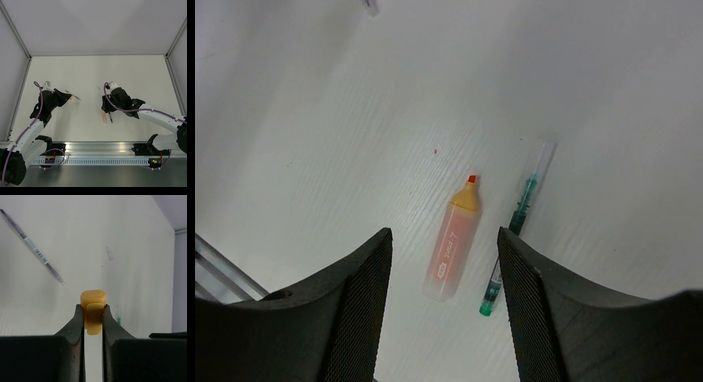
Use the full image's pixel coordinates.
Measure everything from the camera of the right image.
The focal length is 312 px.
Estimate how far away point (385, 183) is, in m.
0.27
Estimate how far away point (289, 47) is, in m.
0.28
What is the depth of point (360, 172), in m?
0.27
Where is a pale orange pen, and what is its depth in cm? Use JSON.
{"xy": [453, 246], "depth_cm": 24.1}
